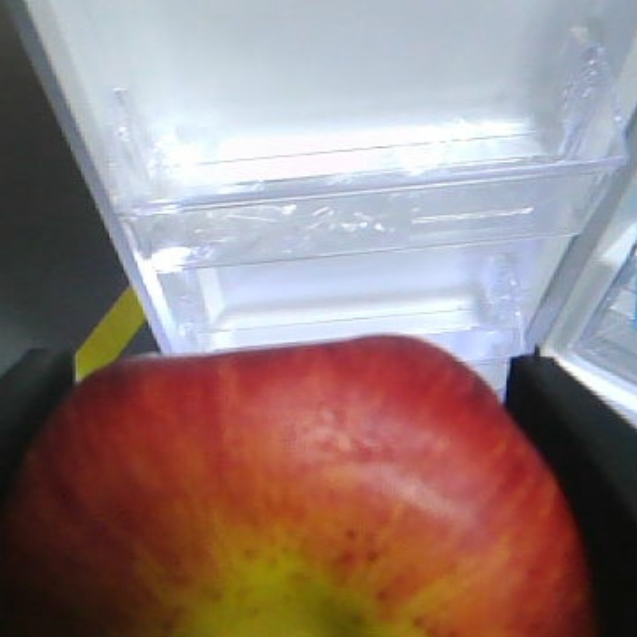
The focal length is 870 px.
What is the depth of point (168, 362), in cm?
10.4
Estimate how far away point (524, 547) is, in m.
0.109
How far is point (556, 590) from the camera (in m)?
0.099
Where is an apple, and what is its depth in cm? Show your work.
Location: (344, 494)
Edge pixels: (11, 493), (560, 493)
Apparent size = 560 - 11 = 549 px
Actual size ≈ 6.1 cm
Distance = focal length * actual size / apparent size = 870 * 6.1 / 549 = 9.7 cm
